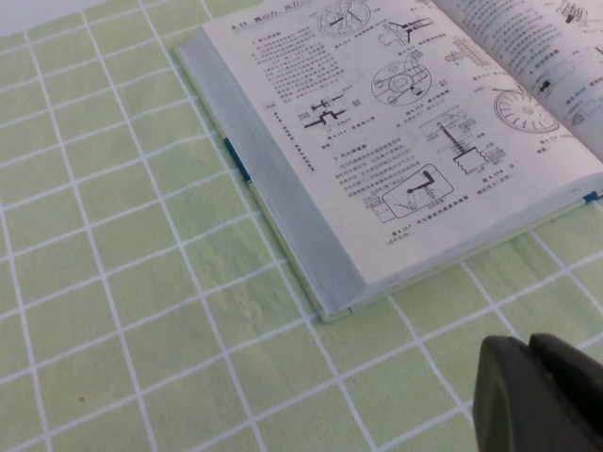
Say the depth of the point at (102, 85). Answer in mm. approx. 438 mm
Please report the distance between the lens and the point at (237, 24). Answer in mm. approx. 453 mm
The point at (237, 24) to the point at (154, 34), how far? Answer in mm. approx. 72 mm
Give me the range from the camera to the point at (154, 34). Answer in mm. approx. 469 mm
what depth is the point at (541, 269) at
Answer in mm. approx. 330 mm
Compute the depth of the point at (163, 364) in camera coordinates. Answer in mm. approx. 307 mm
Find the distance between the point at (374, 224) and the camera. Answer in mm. approx. 330 mm
